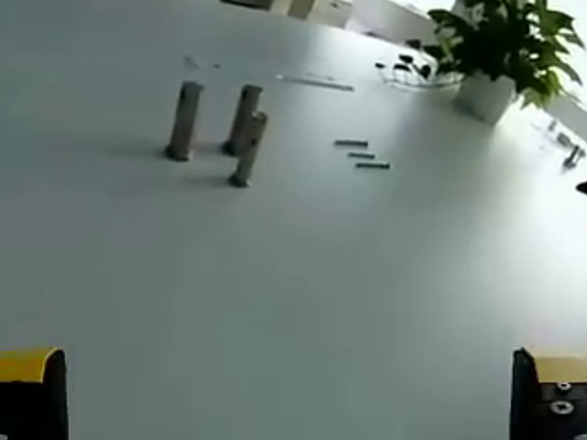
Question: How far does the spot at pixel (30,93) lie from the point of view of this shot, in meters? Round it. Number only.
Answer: 0.33

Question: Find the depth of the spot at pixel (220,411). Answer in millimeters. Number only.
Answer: 174

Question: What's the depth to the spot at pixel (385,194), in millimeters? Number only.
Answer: 398

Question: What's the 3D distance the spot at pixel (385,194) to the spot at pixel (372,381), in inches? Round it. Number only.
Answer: 9

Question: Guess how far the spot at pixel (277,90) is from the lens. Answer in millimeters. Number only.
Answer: 537

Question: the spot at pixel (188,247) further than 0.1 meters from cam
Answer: Yes.

